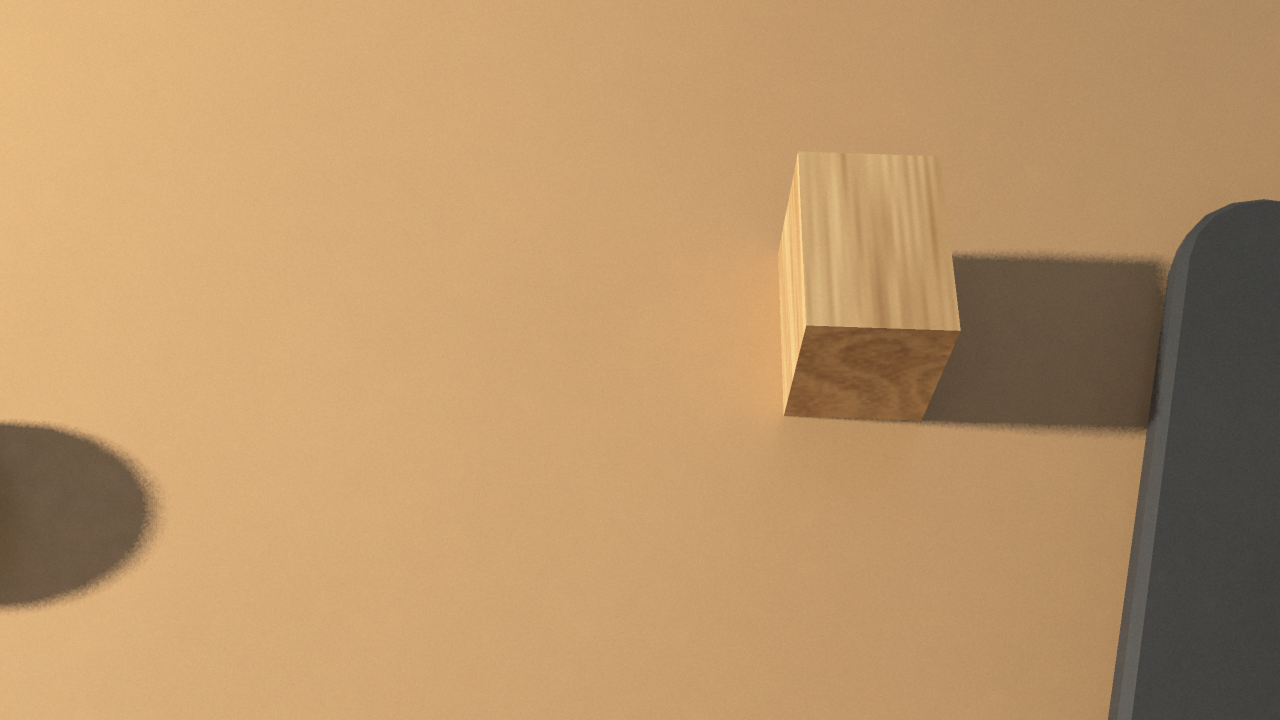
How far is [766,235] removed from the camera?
0.314m

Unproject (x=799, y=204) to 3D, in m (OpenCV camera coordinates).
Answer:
(0.033, -0.032, 0.274)

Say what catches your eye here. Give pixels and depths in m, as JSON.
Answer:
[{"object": "block", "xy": [865, 286], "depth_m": 0.263}]

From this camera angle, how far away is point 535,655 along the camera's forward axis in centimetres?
26.1

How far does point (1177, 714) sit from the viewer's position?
0.813 feet

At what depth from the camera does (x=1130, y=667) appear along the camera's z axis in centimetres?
25.3

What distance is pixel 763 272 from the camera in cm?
30.9

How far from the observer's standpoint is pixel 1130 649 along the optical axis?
0.255 metres

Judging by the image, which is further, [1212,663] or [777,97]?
[777,97]

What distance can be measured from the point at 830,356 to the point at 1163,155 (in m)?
0.121

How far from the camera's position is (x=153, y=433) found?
28.3 centimetres

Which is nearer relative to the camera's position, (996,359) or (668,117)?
(996,359)

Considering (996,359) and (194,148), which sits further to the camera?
(194,148)

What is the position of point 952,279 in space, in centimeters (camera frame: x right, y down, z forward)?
(6.2, -1.6, 26.4)

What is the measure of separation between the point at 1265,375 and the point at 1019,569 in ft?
0.230

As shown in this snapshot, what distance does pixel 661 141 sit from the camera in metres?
0.328

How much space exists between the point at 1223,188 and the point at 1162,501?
0.315 feet

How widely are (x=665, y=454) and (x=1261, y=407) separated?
0.126 metres
